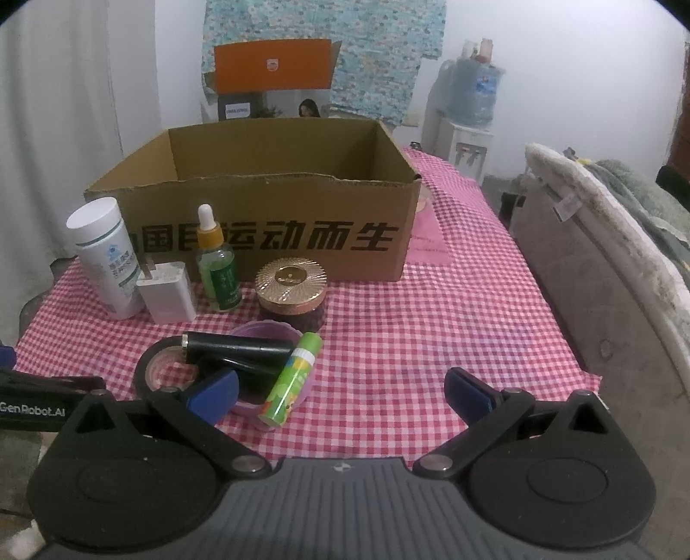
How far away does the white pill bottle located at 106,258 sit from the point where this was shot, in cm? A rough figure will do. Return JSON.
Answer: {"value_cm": 21}
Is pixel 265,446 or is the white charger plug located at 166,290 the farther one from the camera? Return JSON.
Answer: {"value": "white charger plug located at 166,290"}
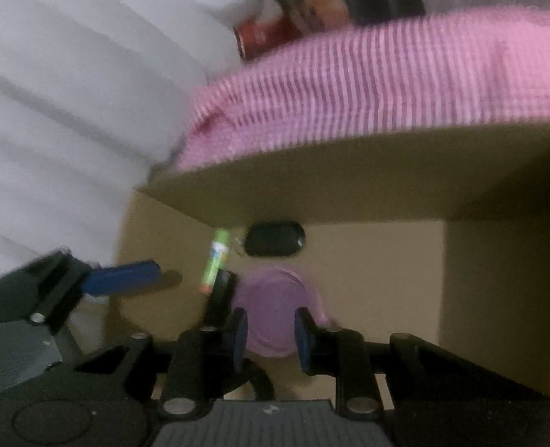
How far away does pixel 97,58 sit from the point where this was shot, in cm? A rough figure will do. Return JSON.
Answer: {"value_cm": 88}
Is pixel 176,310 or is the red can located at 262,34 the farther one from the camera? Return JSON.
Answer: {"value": "red can located at 262,34"}
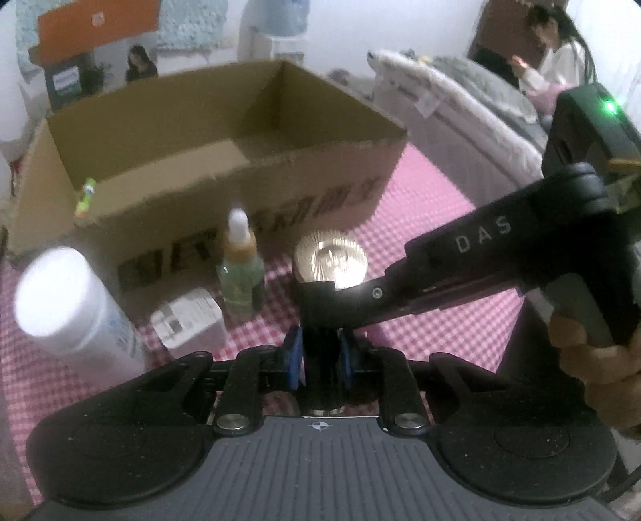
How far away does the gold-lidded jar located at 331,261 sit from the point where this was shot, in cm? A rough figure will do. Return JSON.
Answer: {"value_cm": 22}
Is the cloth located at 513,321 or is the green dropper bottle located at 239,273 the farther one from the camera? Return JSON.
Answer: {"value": "cloth"}
